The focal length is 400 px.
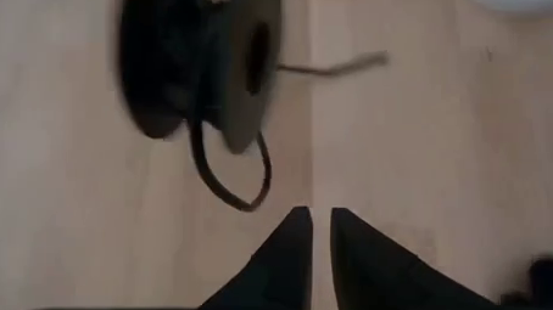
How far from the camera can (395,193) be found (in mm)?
297

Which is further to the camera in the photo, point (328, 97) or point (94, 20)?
point (94, 20)

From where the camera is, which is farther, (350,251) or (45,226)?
(45,226)

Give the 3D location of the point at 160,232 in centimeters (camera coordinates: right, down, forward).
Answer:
(-8.7, 5.9, 29.7)

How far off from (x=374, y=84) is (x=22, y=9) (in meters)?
0.340

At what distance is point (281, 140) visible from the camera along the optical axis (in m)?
0.318

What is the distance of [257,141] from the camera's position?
31.9 cm

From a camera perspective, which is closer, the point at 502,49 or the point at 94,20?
the point at 502,49

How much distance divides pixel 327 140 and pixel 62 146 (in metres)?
0.218

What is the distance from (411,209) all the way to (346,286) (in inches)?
8.84

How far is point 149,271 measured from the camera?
0.938 feet

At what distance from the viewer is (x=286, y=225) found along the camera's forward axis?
91mm

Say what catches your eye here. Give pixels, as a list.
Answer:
- spool (210, 51)

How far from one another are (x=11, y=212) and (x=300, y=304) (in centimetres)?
32.6

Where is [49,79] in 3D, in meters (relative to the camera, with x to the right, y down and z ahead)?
(-0.201, -0.067, 0.350)

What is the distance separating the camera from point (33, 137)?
33.2 centimetres

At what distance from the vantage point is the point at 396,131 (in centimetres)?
31.5

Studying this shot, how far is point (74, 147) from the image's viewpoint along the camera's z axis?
0.327m
